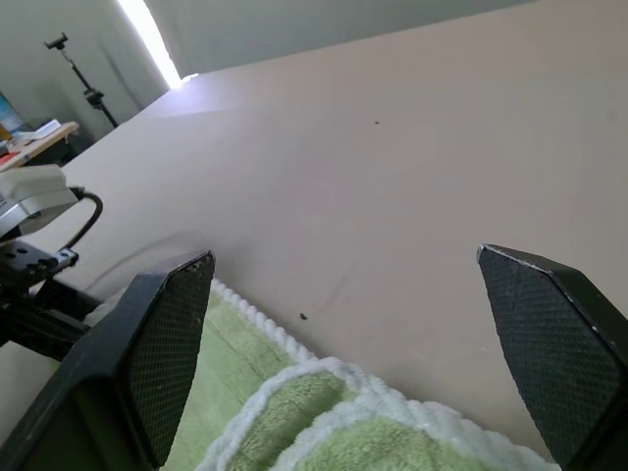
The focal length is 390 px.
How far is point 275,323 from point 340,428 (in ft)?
0.298

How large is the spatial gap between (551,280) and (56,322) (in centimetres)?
25.5

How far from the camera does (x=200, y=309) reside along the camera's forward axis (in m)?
0.091

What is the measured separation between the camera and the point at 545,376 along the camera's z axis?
0.239 feet

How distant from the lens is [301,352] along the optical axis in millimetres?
181

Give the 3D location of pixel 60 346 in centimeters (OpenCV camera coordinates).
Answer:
(-14.7, 6.6, 22.5)

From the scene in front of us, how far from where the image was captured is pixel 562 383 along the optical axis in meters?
0.067

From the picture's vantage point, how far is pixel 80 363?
5.7cm

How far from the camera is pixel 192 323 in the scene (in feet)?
0.280

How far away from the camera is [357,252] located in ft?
0.769

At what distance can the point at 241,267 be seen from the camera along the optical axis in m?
0.264

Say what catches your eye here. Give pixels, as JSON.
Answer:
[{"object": "tripod stand", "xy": [83, 79]}]

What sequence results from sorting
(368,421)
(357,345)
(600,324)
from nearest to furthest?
1. (600,324)
2. (368,421)
3. (357,345)

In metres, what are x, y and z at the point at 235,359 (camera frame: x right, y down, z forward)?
(-0.038, 0.064, 0.197)

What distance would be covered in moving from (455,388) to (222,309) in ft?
0.436

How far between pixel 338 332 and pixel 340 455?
7.5cm

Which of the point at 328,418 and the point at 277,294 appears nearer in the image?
the point at 328,418

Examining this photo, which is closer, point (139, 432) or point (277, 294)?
point (139, 432)
